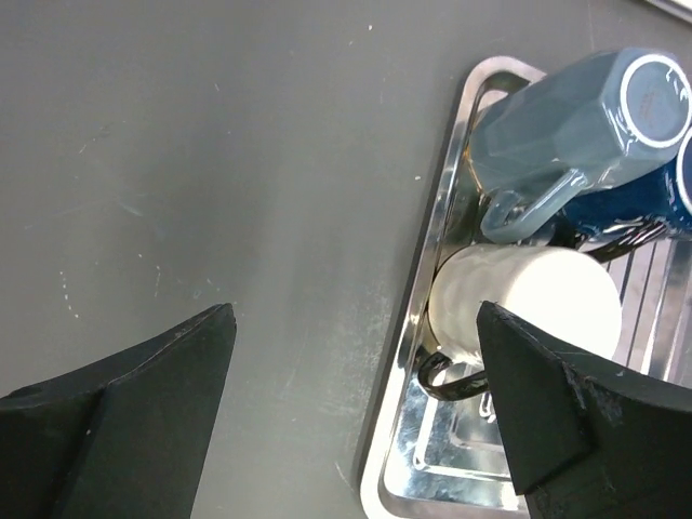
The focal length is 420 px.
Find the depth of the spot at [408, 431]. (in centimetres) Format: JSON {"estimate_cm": 30.2}
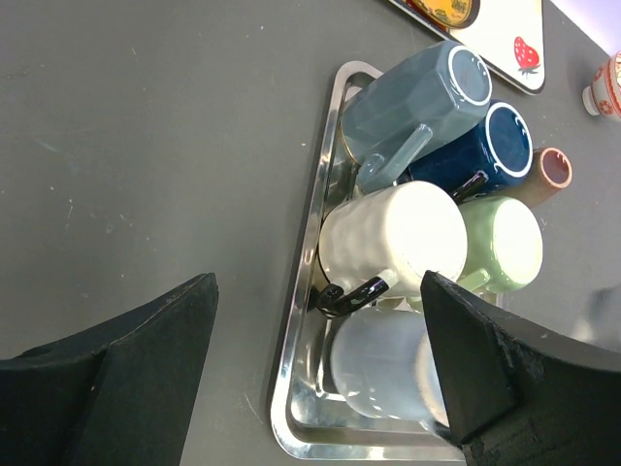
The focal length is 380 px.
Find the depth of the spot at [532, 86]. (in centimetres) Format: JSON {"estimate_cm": 52.5}
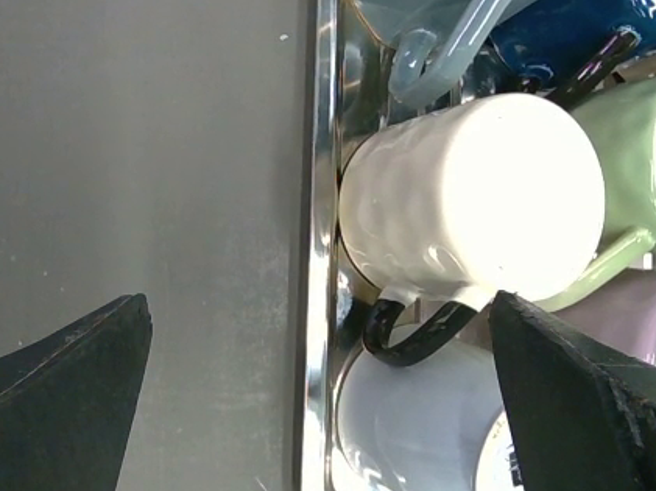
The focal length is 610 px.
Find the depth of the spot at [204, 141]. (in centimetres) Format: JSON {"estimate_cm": 26.9}
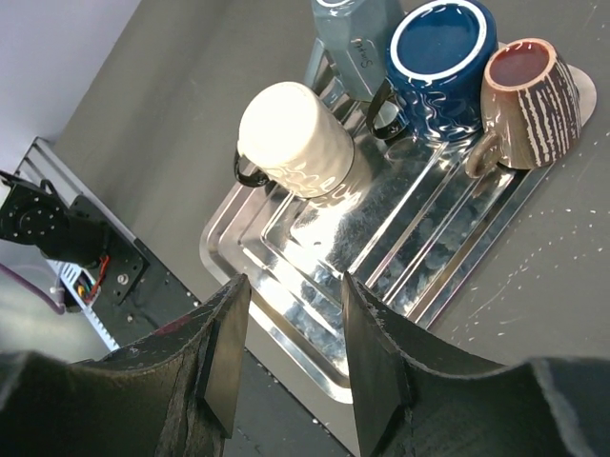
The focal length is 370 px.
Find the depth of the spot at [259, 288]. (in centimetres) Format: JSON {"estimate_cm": 40.1}
